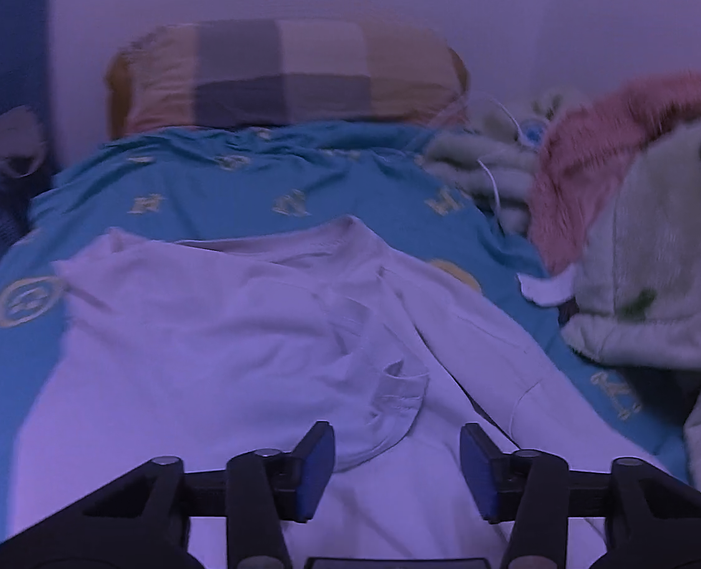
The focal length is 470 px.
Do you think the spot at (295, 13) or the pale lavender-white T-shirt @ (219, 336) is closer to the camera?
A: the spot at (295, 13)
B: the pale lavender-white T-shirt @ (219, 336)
B: the pale lavender-white T-shirt @ (219, 336)
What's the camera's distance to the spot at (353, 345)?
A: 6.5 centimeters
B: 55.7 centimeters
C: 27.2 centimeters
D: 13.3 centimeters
C: 27.2 centimeters
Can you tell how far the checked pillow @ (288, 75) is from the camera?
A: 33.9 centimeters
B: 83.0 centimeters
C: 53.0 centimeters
B: 83.0 centimeters
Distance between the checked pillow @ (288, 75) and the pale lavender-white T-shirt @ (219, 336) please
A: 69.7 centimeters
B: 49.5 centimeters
A: 69.7 centimeters
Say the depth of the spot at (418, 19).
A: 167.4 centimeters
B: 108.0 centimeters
B: 108.0 centimeters
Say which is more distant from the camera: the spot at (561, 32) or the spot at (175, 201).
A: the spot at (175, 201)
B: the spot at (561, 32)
B: the spot at (561, 32)
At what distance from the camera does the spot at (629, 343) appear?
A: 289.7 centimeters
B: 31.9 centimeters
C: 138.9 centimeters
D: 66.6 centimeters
B: 31.9 centimeters
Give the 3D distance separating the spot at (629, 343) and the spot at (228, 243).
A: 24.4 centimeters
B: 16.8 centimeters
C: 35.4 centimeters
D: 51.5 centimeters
C: 35.4 centimeters
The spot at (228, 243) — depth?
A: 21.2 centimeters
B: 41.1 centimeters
B: 41.1 centimeters
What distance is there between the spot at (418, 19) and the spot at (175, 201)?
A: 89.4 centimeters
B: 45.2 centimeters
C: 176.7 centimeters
A: 89.4 centimeters
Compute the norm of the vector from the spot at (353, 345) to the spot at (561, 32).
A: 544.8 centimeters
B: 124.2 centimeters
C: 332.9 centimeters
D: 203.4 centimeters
B: 124.2 centimeters
